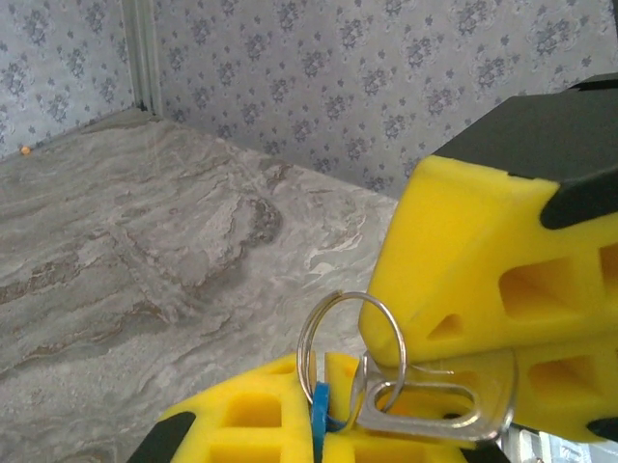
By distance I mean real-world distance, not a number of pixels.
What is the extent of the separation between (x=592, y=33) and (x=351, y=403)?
2.173 feet

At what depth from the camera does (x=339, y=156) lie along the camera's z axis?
0.761m

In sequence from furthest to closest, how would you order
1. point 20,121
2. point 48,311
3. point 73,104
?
1. point 73,104
2. point 20,121
3. point 48,311

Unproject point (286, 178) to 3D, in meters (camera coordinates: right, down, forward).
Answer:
(-0.048, -0.094, 0.669)

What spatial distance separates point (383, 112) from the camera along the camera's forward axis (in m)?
0.679

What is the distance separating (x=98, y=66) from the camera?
70.4 centimetres

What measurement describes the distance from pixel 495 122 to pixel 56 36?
76.4 cm

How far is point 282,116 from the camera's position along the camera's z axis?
0.757m

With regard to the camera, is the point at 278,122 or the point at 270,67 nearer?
the point at 270,67

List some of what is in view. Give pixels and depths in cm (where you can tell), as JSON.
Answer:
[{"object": "flat silver key", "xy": [435, 410], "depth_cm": 6.4}, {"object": "thin silver keyring", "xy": [307, 338]}, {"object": "keys", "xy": [321, 415], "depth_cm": 6.4}]

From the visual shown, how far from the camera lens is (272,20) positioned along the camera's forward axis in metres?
0.660

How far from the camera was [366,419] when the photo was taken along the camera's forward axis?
0.060m

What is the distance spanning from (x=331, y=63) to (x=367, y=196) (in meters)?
0.243

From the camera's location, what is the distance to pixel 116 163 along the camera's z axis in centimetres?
62.2

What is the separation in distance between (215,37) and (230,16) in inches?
2.00

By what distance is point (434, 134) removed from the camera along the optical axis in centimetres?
67.0

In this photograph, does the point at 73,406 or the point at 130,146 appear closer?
the point at 73,406

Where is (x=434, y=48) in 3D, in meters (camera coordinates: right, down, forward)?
(0.190, -0.291, 0.595)
